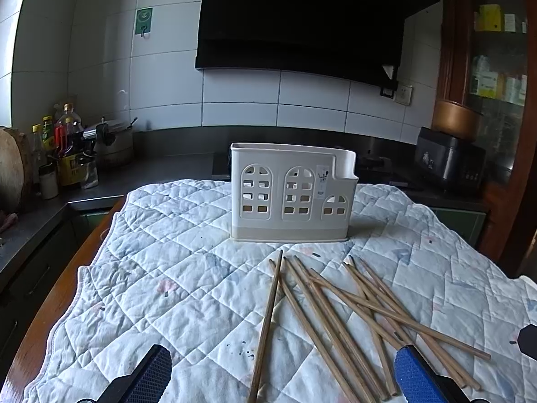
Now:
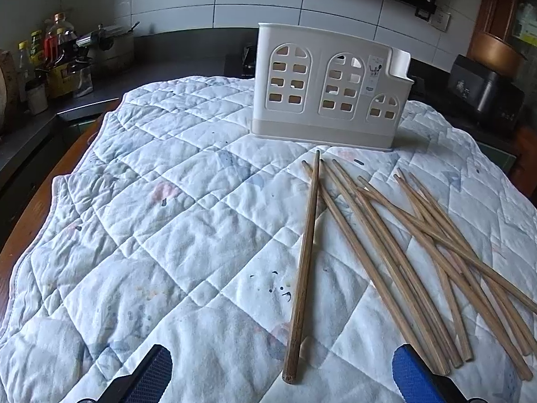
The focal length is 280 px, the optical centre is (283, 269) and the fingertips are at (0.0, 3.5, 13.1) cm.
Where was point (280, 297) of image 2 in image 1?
[246, 358]
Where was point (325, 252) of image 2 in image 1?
[280, 327]
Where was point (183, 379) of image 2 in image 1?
out of view
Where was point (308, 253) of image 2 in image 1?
[267, 328]
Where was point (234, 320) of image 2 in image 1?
[215, 372]
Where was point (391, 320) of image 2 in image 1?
[327, 370]
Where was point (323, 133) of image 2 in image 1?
[287, 233]
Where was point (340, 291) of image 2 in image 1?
[290, 353]
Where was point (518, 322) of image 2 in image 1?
[451, 363]
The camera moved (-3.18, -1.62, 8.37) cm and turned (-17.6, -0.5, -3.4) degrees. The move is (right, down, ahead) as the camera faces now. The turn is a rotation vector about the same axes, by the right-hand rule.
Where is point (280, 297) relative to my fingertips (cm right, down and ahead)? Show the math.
Match in image 1: (246, 358)
Lens distortion: too large to triangulate
Estimated depth: about 17.5 cm
Right of the camera = (x - centre x) * depth / focal length = (280 - 283) * 17.5 / 280 = -0.2 cm
Down from the camera = (y - centre y) * depth / focal length = (297 - 269) * 17.5 / 280 = 1.8 cm
Offset = (right, down, depth) - fingertips = (-0.2, 1.8, 17.5) - (0.0, 3.5, 13.1) = (-0.2, -1.7, 4.4) cm
Between the fingers? no
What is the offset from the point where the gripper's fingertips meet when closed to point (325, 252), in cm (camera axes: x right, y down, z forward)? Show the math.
Match in image 1: (280, 327)
Lens distortion: small
With the camera's turn undone = (280, 327) rotated by (17.6, 0.5, 3.4) degrees = (282, 240)
Shift in x = 282 - 325 = -43 px
Pixels from centre = 282 - 283 = -1 px
Depth = (focal length * move right - pixels from centre * move ahead) / shift = (280 * (-3.18) - (-1) * 8.37) / (-43) = (-890.4 - (-8.37)) / (-43) = -882.03 / (-43) = 20.5 cm
Right of the camera = (x - centre x) * depth / focal length = (325 - 283) * 20.5 / 280 = 3.1 cm
Down from the camera = (y - centre y) * depth / focal length = (252 - 269) * 20.5 / 280 = -1.2 cm
Offset = (right, down, depth) - fingertips = (3.1, -1.2, 20.5) - (0.0, 3.5, 13.1) = (3.1, -4.7, 7.4) cm
Between the fingers? no
